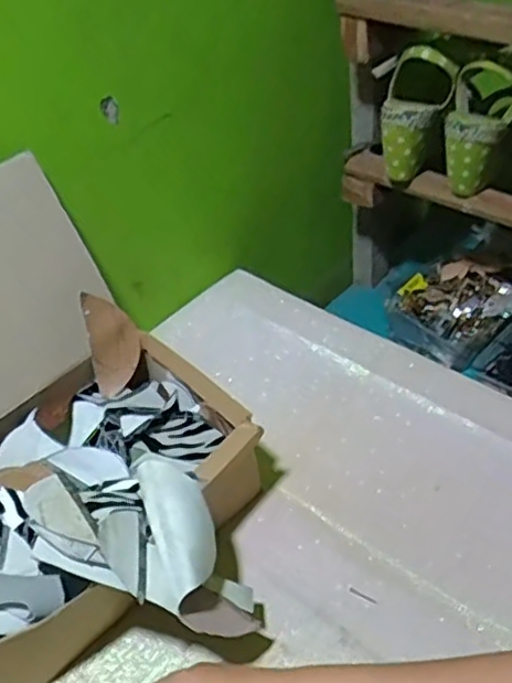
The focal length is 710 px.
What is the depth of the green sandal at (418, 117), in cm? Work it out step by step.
Endpoints: (435, 48), (390, 183)
Actual span ≈ 16.6 cm
Apparent span = √((435 - 390)² + (183 - 48)²) = 142 px
Distance from the camera = focal length · actual span / apparent span = 710 · 16.6 / 142 = 83.0 cm
